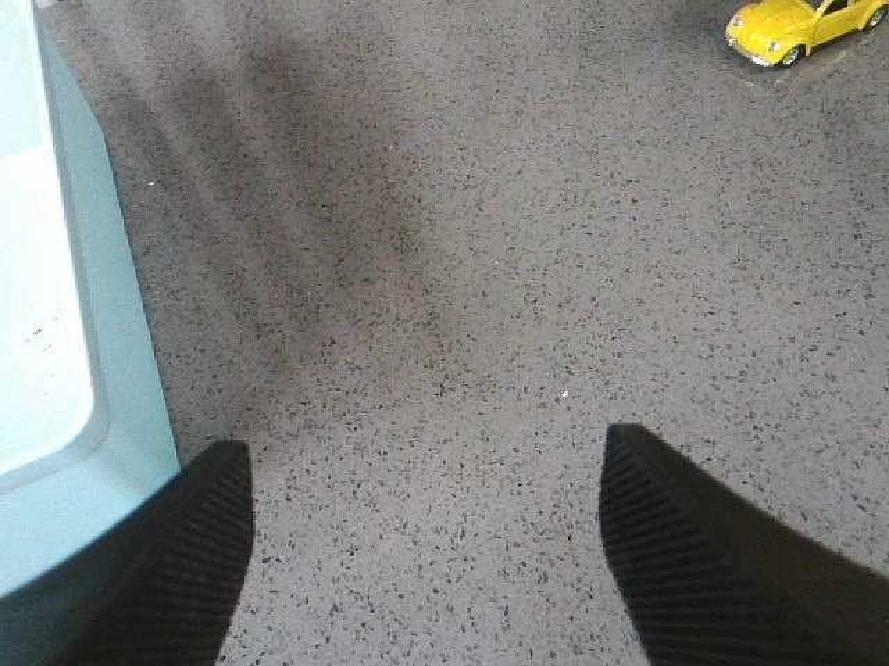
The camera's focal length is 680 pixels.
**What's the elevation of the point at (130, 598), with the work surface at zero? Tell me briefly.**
Its height is 8.9in.

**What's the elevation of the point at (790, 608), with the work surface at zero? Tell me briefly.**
It's 8.9in up.

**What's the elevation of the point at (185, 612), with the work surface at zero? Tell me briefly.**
Its height is 8.3in.

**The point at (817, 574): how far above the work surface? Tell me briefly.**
Its height is 8.7in.

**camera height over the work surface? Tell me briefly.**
The camera is at 11.8in.

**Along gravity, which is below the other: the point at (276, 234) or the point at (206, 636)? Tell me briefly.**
The point at (276, 234) is lower.

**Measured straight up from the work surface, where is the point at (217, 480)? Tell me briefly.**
It's 8.2in up.

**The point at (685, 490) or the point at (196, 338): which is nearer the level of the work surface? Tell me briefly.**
The point at (196, 338) is lower.

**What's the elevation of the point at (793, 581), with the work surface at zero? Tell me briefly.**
Its height is 8.8in.

